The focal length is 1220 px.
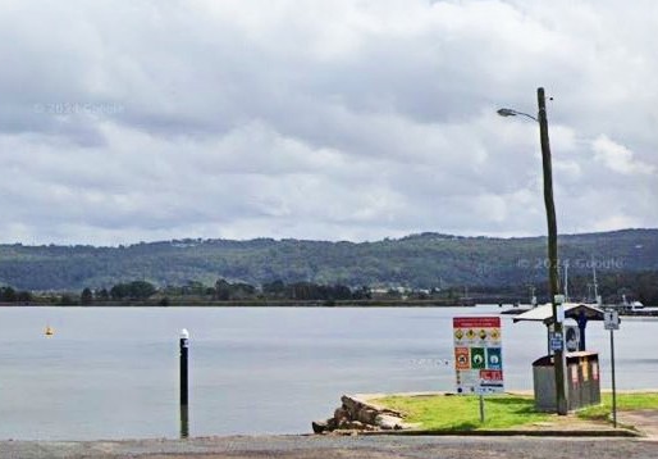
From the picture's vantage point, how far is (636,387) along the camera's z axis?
53.6m

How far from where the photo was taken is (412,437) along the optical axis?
23233 mm

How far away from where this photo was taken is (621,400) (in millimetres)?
31467

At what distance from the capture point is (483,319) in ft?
88.5

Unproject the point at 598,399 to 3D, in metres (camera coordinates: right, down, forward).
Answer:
(6.32, 4.03, 30.07)

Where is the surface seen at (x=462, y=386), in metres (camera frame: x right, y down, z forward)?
(2.82, 3.36, 26.75)

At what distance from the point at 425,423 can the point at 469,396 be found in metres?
6.83

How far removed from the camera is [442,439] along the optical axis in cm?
2279

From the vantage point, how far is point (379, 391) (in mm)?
53875

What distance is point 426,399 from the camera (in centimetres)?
3161

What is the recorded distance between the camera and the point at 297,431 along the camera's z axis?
3689 centimetres

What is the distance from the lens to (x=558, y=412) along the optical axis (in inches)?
1075

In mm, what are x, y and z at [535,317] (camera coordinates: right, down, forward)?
(5381, 2315, 33179)
